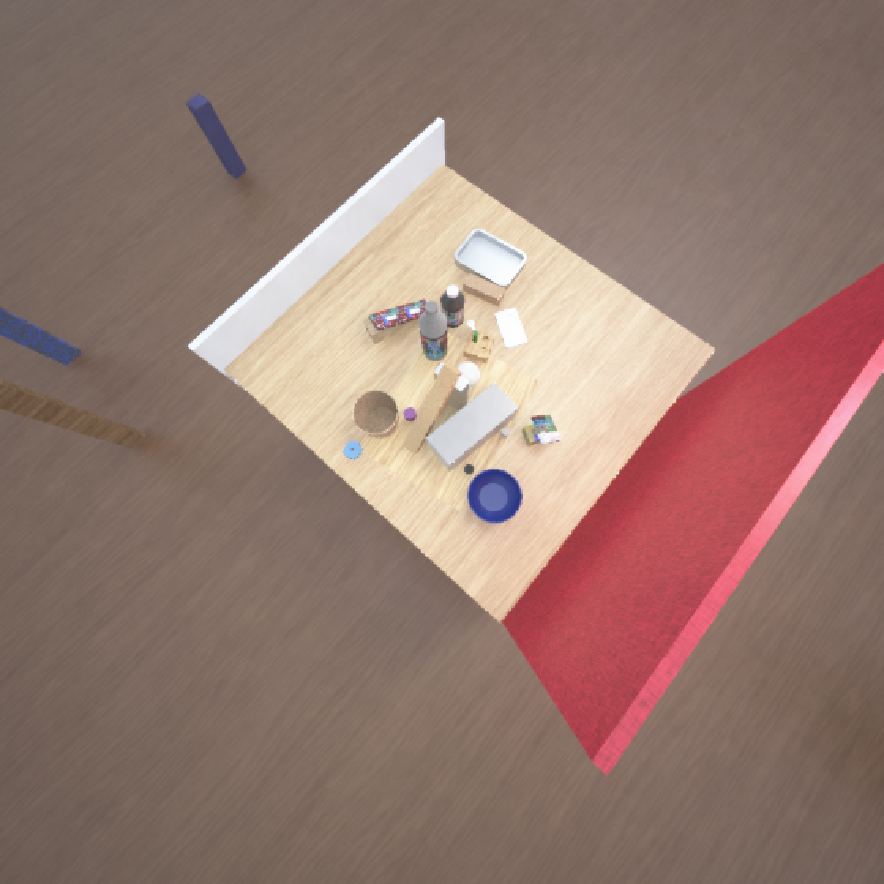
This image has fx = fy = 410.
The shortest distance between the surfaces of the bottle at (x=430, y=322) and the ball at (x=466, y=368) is 57 mm.
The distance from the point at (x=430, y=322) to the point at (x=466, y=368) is 158 mm.
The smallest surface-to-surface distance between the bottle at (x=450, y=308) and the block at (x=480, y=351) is 42 mm.
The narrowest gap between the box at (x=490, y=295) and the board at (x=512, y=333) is 21 mm.
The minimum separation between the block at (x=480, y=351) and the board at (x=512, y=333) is 25 mm.
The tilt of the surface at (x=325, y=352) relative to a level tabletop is 0 degrees.
